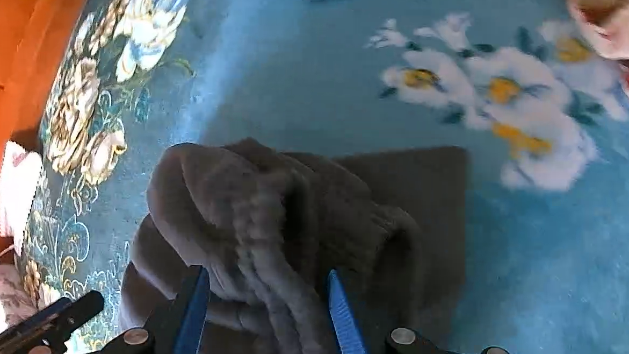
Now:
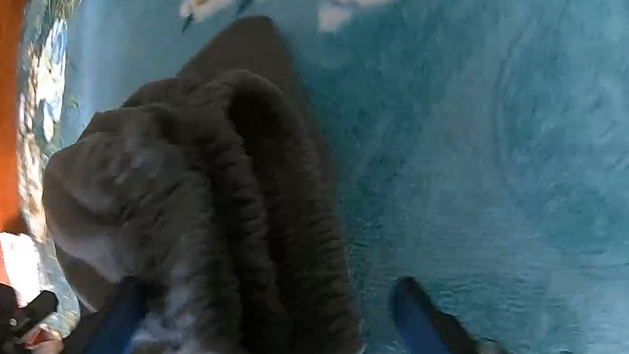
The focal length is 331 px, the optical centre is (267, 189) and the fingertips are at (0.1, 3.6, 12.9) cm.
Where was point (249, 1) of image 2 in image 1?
[457, 119]
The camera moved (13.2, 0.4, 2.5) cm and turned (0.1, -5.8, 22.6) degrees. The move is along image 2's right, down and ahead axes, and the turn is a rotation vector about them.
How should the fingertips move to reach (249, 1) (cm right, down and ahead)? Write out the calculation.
In image 1: (457, 119)
Lens distortion: too large to triangulate
Estimated depth ≈ 16.1 cm
Right of the camera ≈ -1.0 cm
Down from the camera ≈ -10.4 cm
Offset = (right, down, depth) - fingertips = (-1.0, -10.4, 16.1) - (0.1, 3.6, 12.9) = (-1.1, -14.0, 3.2) cm
Would closing now pinch that exact spot? no
